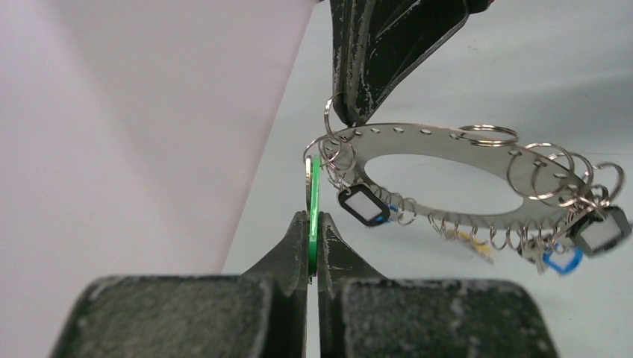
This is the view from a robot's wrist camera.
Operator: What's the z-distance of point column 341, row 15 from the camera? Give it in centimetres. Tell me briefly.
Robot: The estimated depth of point column 341, row 15 from the camera is 14.0 centimetres.
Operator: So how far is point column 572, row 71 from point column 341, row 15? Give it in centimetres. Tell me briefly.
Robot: The 3D distance between point column 572, row 71 and point column 341, row 15 comes to 36.2 centimetres.
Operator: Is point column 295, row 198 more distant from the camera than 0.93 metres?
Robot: No.
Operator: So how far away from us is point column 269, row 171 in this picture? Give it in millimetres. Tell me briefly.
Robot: The estimated depth of point column 269, row 171 from the camera is 678 millimetres.
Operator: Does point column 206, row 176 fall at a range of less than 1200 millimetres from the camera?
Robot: Yes.
